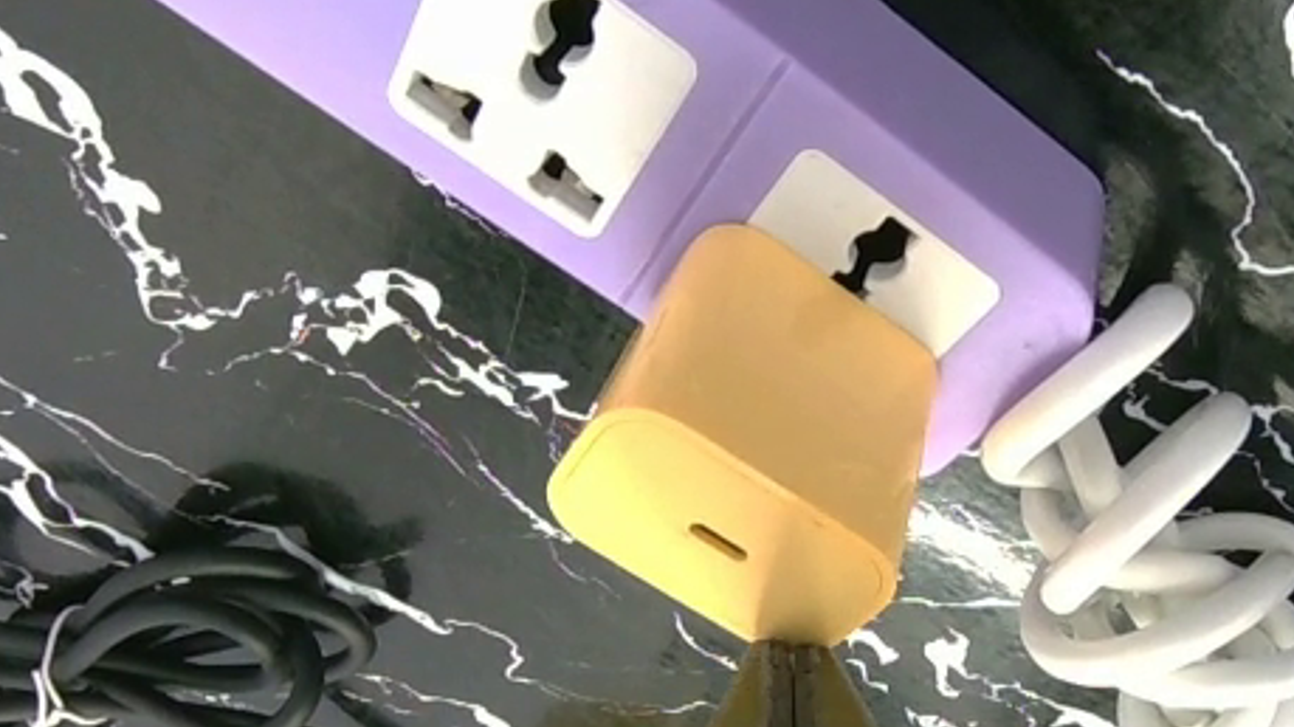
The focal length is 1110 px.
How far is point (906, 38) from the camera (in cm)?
14.9
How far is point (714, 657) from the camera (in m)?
0.273
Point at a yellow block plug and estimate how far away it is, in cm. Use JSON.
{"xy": [742, 469], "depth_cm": 12.6}
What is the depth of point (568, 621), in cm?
27.5
